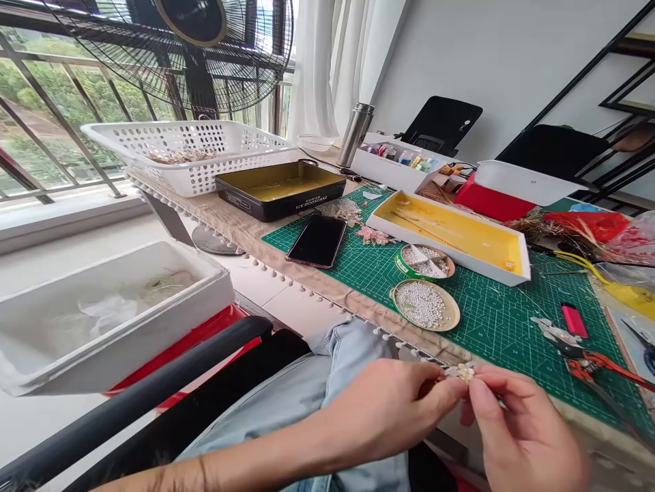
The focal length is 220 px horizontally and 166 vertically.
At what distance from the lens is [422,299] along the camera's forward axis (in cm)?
33.5

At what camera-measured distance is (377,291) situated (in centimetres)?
33.4

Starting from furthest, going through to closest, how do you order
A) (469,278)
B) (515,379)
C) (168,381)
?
(469,278) → (168,381) → (515,379)

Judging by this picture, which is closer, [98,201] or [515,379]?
[515,379]

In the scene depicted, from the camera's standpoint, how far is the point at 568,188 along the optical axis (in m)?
0.462

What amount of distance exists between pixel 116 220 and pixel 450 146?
8.256ft

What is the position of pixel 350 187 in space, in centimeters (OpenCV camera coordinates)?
(6.7, -22.4, 61.8)

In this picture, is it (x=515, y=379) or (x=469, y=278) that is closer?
(x=515, y=379)

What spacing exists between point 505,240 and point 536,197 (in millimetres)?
145

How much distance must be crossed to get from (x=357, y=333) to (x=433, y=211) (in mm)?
434

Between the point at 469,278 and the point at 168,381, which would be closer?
the point at 168,381

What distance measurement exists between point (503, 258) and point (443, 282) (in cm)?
21.7

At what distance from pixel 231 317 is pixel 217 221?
347mm

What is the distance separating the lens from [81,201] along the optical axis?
1.273 m

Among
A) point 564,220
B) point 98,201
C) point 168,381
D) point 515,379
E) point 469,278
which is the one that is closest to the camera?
point 515,379

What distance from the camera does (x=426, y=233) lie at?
48.7 cm

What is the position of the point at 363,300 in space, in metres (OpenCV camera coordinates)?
(0.054, 0.107, 0.320)

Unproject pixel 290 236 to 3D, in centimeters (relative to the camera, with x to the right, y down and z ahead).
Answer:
(-6.8, -2.2, 39.4)

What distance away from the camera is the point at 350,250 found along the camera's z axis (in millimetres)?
398

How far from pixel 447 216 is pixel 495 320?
332 millimetres

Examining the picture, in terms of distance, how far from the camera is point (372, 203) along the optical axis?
552mm

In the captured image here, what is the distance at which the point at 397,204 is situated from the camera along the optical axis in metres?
0.559

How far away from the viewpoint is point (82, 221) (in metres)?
1.301
